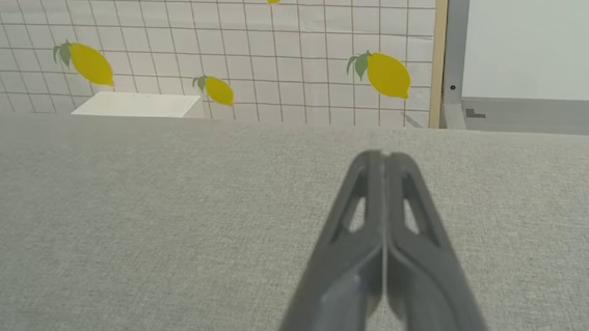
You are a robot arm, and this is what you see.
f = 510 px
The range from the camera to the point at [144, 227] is 13.8 inches.
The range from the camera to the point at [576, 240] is 12.0 inches.
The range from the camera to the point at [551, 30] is 37.9 inches.
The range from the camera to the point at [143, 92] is 42.5 inches.
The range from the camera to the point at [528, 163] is 15.2 inches.
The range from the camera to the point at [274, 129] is 18.5 inches.
